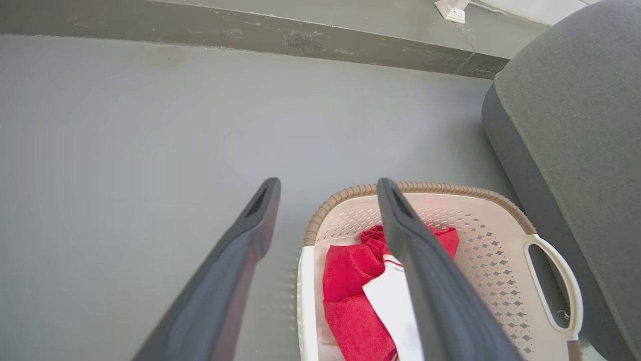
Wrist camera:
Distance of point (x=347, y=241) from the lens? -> 11.9 inches
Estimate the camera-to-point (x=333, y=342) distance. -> 9.6 inches
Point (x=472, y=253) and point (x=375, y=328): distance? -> 6.3 inches
